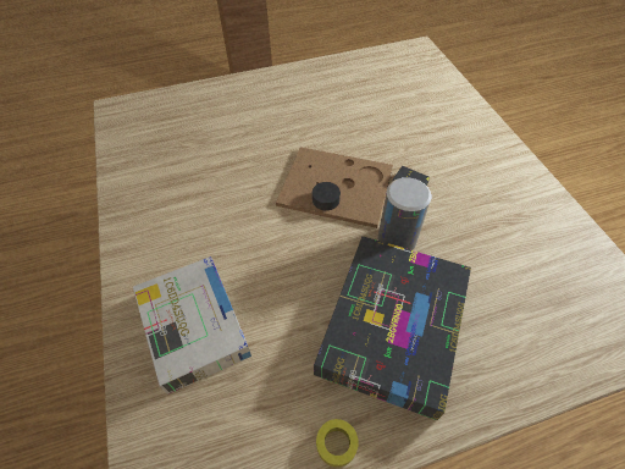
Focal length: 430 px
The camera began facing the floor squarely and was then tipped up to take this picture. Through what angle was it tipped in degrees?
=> 36 degrees
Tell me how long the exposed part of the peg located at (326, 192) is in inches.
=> 0.8 in
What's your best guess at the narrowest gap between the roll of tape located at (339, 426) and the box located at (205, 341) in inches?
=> 5.5 in
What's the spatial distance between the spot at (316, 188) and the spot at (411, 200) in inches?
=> 7.8 in
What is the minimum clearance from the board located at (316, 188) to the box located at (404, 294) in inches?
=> 2.1 in
